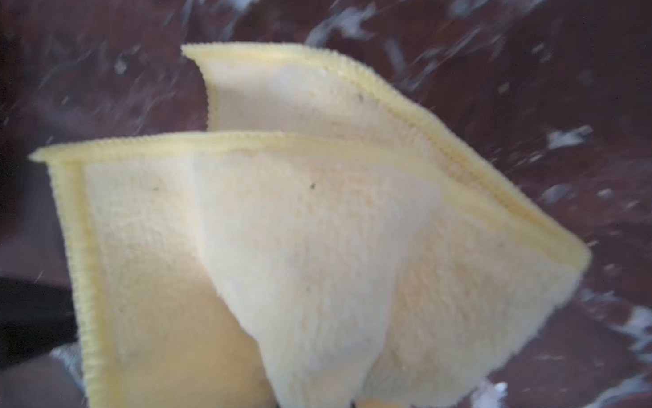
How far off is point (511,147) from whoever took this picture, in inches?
5.5 inches.
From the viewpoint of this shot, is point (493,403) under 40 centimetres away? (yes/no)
Yes.
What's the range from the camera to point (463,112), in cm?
14.0 centimetres.
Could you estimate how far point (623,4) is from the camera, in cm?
12.5 centimetres.
